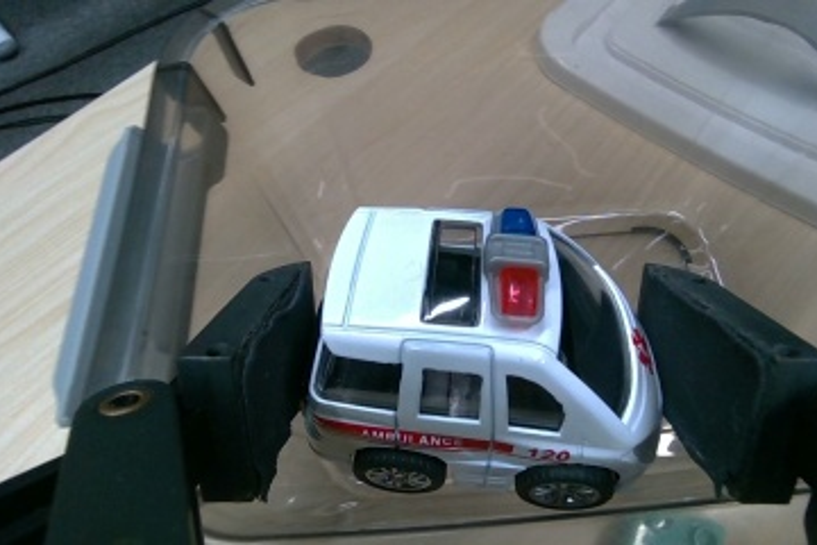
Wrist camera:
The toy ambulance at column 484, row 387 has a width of 5.8 cm.
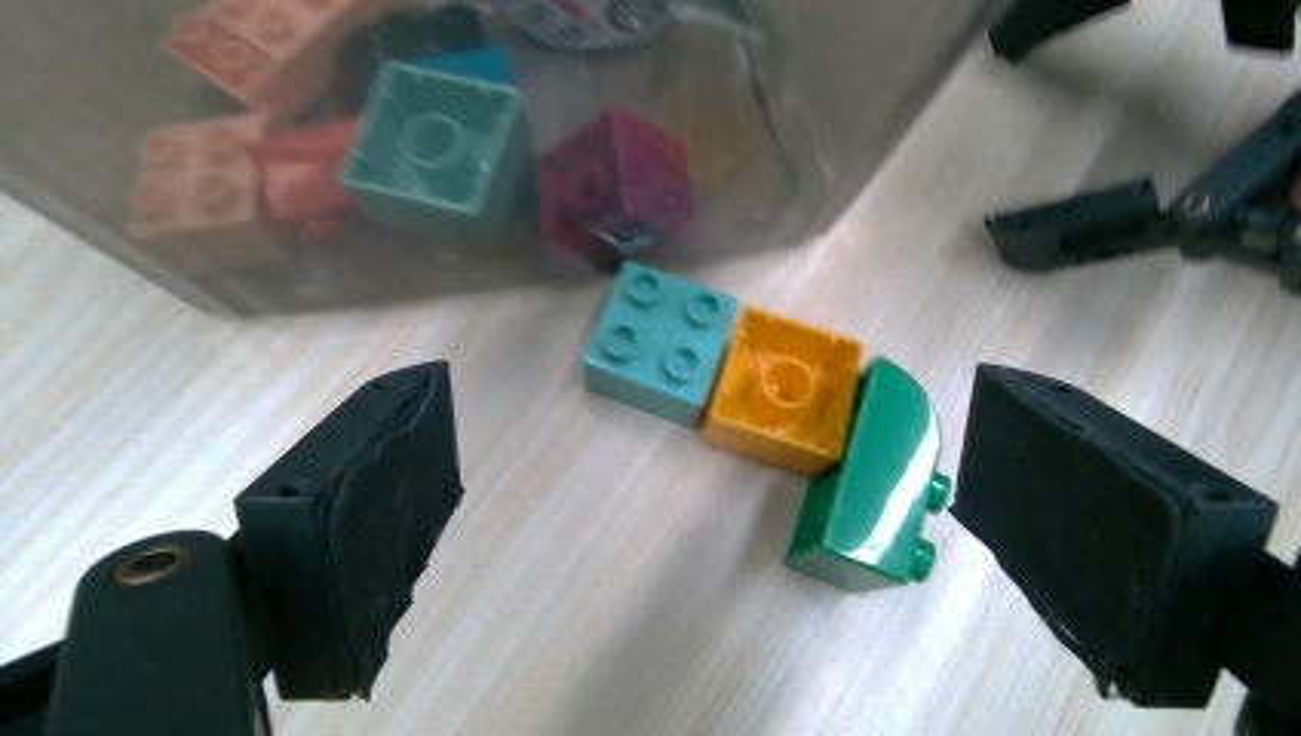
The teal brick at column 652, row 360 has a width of 3.2 cm.
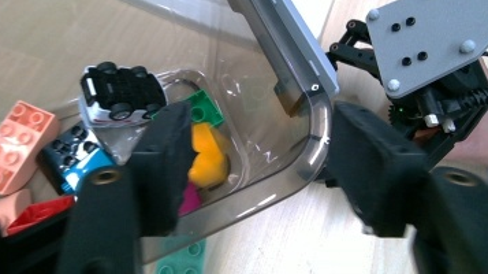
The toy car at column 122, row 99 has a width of 6.1 cm.
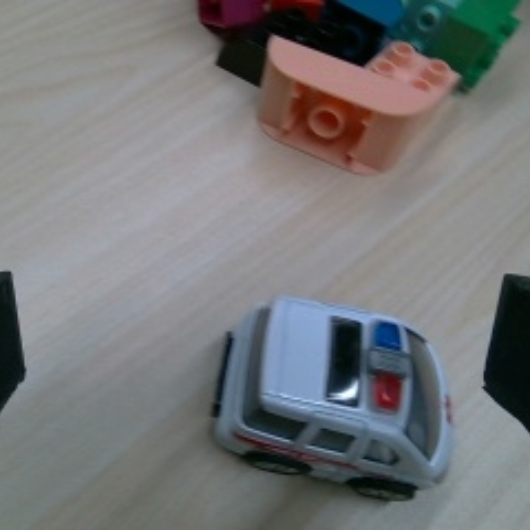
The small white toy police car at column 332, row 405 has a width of 5.7 cm.
